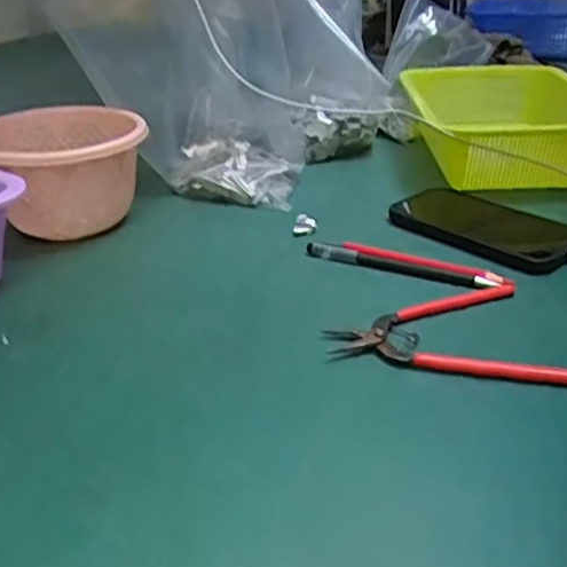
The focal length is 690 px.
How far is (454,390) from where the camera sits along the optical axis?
41.0cm

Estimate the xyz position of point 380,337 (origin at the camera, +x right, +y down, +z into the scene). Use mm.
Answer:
(63, 35, 442)

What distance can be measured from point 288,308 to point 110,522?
0.701 ft

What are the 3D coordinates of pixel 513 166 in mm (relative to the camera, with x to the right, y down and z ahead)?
(225, -114, 662)

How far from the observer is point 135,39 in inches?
26.32

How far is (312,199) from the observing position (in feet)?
2.223

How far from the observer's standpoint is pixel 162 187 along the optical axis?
0.703m

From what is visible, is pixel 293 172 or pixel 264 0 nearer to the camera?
pixel 264 0

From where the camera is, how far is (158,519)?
0.328 m

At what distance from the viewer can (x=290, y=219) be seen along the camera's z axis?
635mm

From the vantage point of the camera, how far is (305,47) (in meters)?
0.806

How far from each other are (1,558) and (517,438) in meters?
0.269

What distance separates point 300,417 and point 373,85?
486 millimetres

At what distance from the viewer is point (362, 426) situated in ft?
1.262

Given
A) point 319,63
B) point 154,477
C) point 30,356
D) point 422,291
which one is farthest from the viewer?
point 319,63

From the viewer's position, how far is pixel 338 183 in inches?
28.20

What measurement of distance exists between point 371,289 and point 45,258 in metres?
0.276

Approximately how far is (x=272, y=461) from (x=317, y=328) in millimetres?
128

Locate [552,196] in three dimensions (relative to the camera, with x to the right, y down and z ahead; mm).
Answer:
(262, -85, 661)

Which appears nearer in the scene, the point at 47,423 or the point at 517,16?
the point at 47,423

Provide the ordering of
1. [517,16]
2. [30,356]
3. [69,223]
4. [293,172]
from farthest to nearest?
[517,16], [293,172], [69,223], [30,356]

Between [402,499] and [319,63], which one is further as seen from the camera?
[319,63]

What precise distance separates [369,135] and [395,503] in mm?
524
